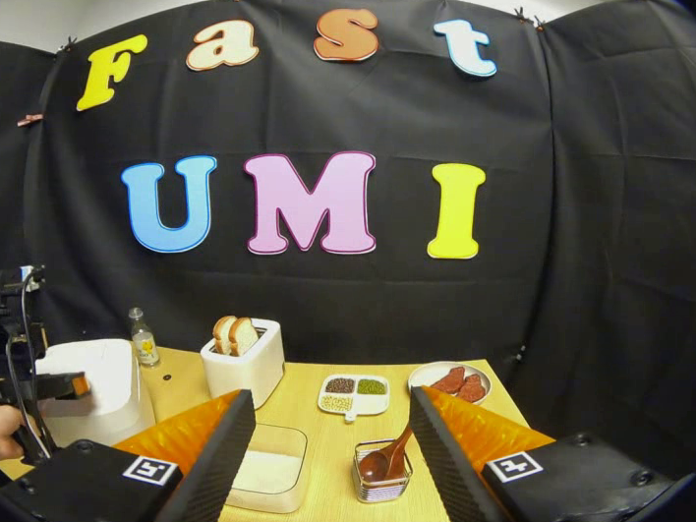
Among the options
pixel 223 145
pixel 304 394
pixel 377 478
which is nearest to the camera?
pixel 377 478

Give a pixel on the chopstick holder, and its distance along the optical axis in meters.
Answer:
(381, 474), 0.346 meters

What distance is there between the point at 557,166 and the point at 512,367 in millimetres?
792

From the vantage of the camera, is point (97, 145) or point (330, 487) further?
point (97, 145)

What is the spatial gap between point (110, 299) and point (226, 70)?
89.4 centimetres

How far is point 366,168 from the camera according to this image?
2.689 ft

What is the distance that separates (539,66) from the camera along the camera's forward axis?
30.03 inches

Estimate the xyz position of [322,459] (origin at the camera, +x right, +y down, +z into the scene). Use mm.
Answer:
(-38, 399, 453)

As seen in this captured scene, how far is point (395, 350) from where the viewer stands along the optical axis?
36.08 inches

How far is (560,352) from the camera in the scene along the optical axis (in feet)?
2.62

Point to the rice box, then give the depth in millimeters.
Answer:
[270,477], 392 millimeters

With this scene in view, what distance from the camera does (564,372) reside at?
766 millimetres

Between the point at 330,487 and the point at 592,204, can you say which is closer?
the point at 330,487

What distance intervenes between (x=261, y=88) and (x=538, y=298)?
1.14 m

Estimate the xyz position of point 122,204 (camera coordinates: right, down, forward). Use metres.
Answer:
(-0.690, -0.192, 0.773)

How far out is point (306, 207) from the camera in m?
0.84

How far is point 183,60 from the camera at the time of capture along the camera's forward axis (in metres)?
0.70

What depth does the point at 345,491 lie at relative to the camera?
37.2 centimetres

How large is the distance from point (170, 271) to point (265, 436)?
0.62m
